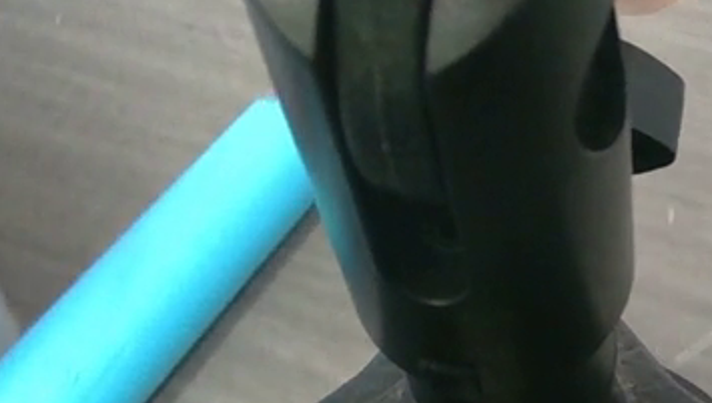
[INFO] viewer distance to pixel (426,307): 0.073 metres
[INFO] pixel (123,147) observed depth: 0.302 metres
[INFO] farther-by pixel (33,35) vs pixel (353,93): 0.285 metres
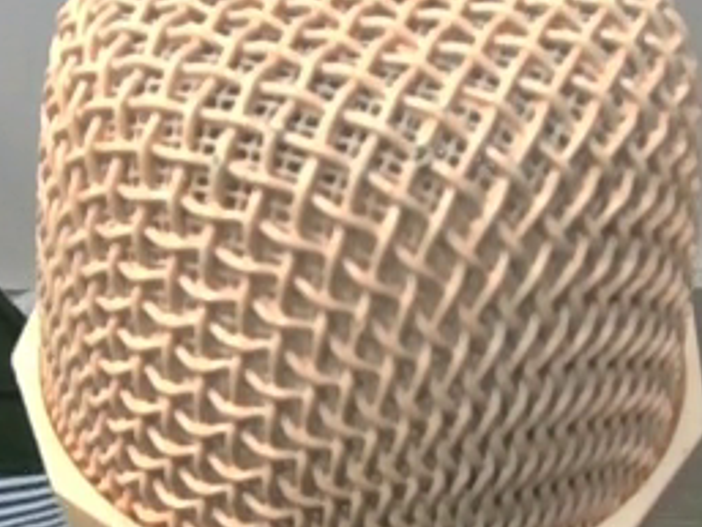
[INFO] viewer distance to pixel (214,233): 0.065 metres
[INFO] pixel (495,247) observed depth: 0.064 metres
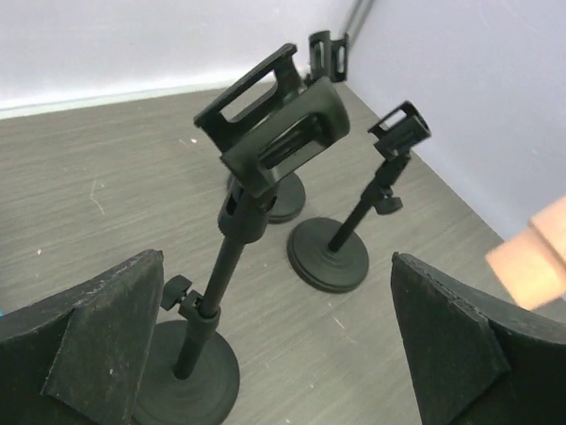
[INFO] viewer distance to pixel (472,412): 0.087 metres
[INFO] pixel (370,130) observed depth: 0.391 metres
